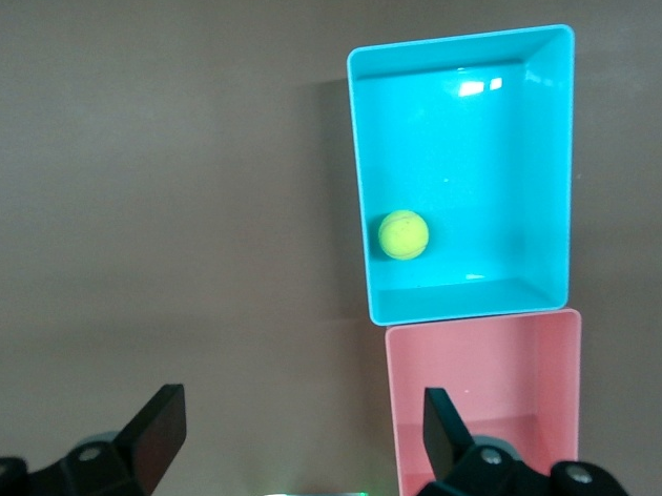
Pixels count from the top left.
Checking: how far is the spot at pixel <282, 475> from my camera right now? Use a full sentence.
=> Relative to the camera, the spot at pixel <282, 475> sits at a depth of 26.4 in.
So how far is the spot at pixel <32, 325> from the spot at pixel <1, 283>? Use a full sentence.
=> The distance from the spot at pixel <32, 325> to the spot at pixel <1, 283> is 3.0 in.
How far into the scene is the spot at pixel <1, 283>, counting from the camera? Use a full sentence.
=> By my estimate, the spot at pixel <1, 283> is 24.2 in from the camera.
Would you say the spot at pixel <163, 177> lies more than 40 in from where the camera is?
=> no
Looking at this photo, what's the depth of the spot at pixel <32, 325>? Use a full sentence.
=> Measured from the camera, the spot at pixel <32, 325> is 24.7 in away.
